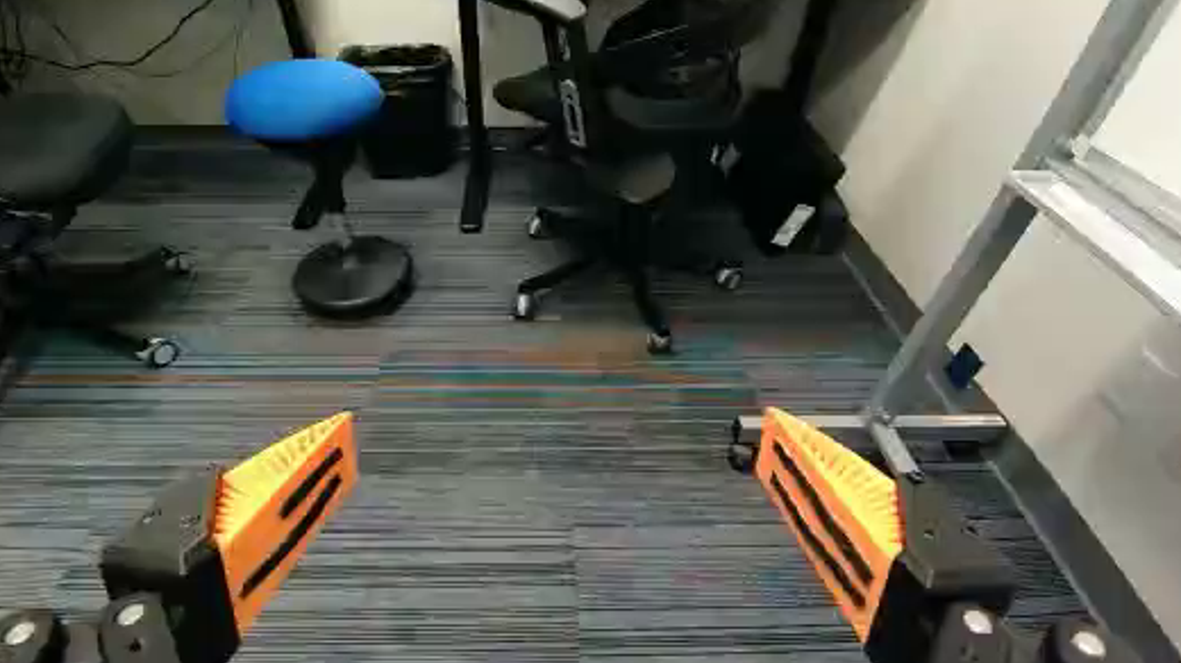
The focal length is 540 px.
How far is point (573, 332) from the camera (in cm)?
142.6
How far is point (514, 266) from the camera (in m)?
1.644
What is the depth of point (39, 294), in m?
1.333
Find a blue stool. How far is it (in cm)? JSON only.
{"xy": [305, 107], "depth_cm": 105.3}
